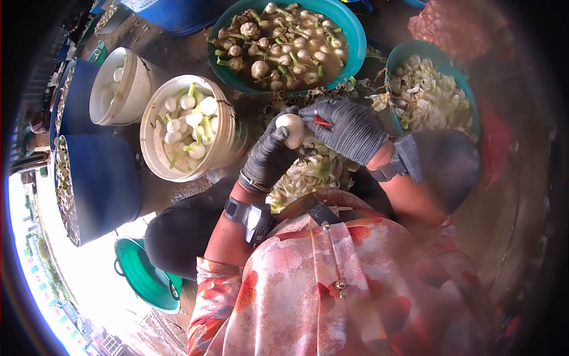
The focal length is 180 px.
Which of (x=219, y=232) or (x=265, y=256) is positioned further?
(x=219, y=232)

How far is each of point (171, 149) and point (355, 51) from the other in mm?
723

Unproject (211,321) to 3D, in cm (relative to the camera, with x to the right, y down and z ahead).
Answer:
(-9.0, 17.0, 16.0)

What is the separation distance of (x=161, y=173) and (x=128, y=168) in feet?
2.08

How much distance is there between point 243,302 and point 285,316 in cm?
5.6

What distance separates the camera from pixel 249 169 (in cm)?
29.5

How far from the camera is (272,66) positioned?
0.54m

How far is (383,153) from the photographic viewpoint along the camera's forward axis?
0.789 feet

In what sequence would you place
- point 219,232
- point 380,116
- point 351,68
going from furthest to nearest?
1. point 380,116
2. point 351,68
3. point 219,232

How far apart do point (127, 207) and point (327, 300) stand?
117.2cm

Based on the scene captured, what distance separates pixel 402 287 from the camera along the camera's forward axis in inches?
5.22

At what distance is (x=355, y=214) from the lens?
28.3 cm

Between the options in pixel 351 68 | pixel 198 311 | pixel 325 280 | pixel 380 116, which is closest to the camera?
pixel 325 280

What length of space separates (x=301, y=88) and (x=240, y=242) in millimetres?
506

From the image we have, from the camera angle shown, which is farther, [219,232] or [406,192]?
[219,232]

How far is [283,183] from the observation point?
0.63 m

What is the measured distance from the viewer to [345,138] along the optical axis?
245mm

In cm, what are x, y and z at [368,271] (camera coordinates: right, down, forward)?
(9.0, 9.7, 16.6)

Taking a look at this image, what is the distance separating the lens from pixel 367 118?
23.9 centimetres

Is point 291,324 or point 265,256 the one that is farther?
point 265,256

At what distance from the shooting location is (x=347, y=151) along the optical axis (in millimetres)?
258

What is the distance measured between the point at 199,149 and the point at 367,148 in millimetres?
441

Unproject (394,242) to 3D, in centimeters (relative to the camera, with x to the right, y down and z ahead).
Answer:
(13.5, 7.5, 18.8)
